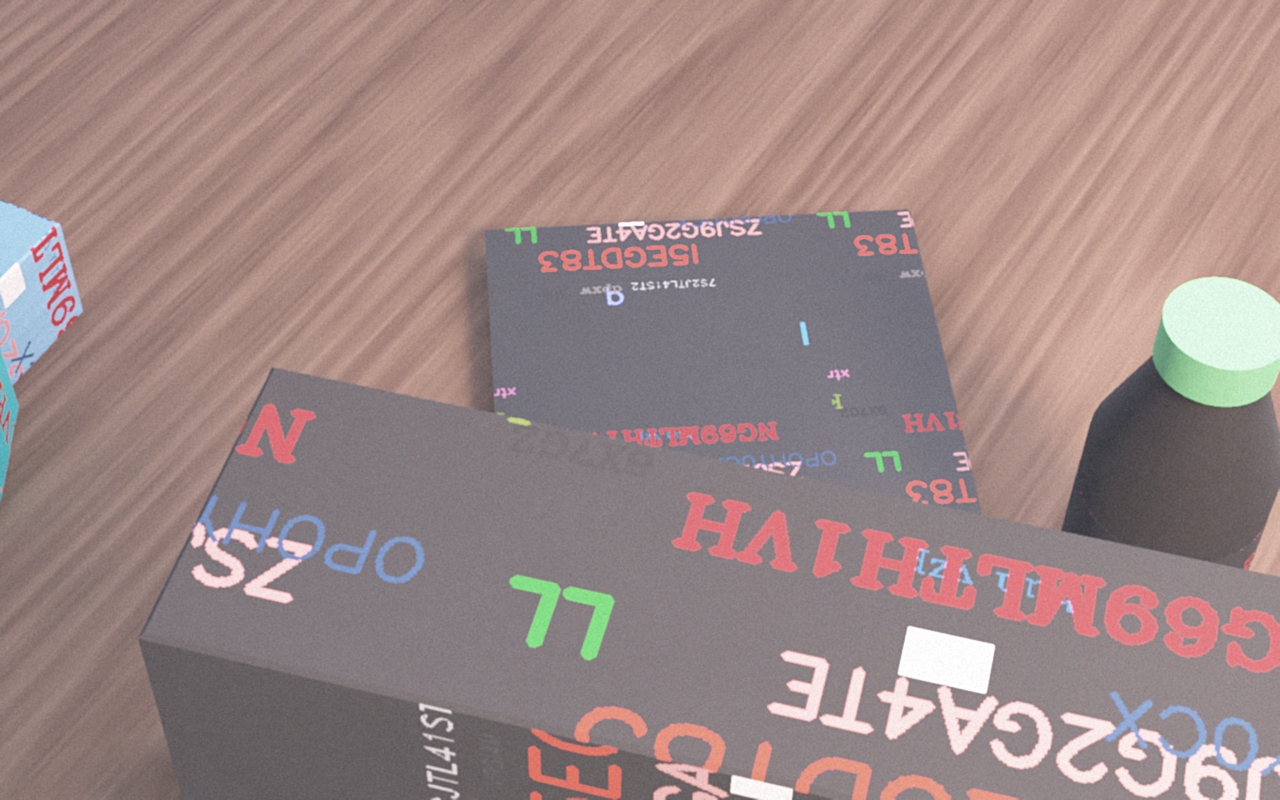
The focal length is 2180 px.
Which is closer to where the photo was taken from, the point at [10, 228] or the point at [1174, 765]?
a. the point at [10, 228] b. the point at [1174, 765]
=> b.
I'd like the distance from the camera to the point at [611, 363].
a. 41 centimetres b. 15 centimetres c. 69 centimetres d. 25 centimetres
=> c.
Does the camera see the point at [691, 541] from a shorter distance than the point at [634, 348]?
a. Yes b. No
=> a.
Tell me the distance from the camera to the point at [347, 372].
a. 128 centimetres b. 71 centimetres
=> b.
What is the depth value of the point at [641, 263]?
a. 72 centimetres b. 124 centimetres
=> a.
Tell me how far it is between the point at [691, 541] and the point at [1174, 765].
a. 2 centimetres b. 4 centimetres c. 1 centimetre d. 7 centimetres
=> d.
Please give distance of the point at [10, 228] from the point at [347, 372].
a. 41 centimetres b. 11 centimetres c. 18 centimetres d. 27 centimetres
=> b.
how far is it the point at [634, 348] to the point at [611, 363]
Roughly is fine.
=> 1 centimetre
